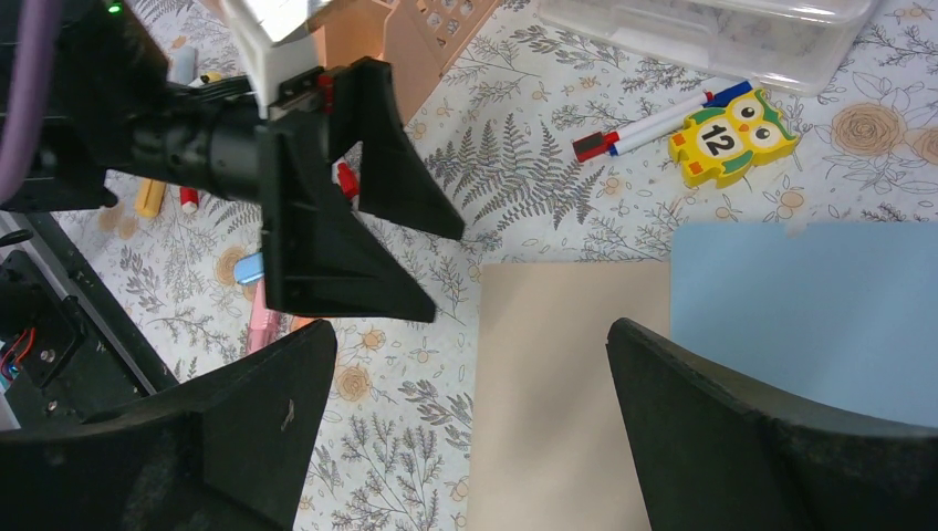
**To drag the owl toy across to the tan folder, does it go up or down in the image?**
Down.

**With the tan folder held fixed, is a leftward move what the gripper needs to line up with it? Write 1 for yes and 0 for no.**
0

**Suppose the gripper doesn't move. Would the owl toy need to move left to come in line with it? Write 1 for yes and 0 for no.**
1

